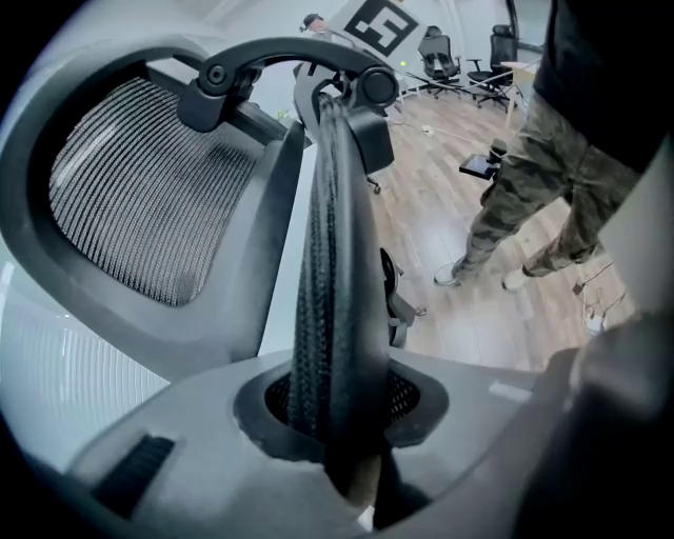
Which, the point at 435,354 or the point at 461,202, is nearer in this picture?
the point at 435,354

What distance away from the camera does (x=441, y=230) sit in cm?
102.0

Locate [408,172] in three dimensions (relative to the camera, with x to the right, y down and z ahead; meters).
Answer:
(0.694, -0.913, 1.333)

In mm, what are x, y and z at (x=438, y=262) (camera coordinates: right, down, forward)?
(689, -23, 964)

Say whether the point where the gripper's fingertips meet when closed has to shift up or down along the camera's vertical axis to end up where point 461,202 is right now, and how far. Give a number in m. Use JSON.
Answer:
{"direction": "up", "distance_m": 0.546}

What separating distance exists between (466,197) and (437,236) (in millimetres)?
439

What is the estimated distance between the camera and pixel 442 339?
79.4 centimetres

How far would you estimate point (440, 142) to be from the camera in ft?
4.139

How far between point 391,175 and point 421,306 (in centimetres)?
127.5

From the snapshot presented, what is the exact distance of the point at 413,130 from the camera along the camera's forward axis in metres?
1.506

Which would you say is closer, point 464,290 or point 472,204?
point 464,290

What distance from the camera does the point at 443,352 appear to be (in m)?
0.763

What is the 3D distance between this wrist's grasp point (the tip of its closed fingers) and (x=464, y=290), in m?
1.070

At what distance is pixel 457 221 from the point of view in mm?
976

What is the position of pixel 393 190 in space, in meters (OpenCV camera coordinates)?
(0.529, -0.708, 1.348)

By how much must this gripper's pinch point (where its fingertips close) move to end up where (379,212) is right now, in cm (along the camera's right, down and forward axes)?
(37.4, -53.2, 122.9)

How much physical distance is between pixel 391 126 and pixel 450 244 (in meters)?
1.937

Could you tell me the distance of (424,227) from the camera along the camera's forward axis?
109.1 cm

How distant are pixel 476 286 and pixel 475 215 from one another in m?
0.540

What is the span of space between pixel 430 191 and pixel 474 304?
958 millimetres

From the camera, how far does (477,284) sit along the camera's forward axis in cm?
79.3

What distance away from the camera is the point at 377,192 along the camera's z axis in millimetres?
1424

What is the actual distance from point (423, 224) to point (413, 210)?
171 mm
